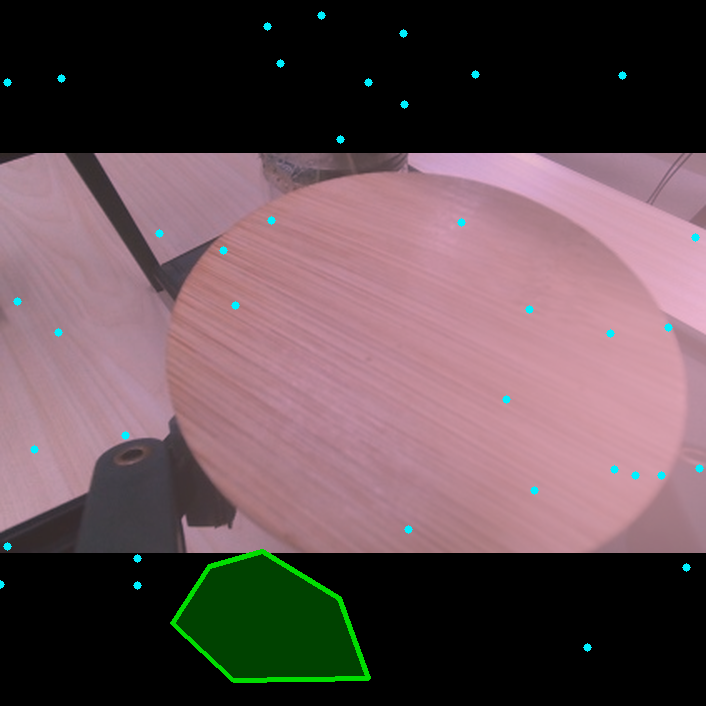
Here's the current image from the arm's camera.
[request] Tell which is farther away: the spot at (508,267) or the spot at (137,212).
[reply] The spot at (137,212).
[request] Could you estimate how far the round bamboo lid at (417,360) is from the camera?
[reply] 0.065 m.
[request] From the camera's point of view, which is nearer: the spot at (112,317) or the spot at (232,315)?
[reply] The spot at (232,315).
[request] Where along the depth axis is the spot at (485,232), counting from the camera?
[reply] 0.080 m.
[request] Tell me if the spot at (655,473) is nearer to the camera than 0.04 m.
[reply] No.
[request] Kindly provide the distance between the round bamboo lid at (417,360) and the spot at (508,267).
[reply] 0.030 m.
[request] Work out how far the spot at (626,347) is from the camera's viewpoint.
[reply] 0.065 m.
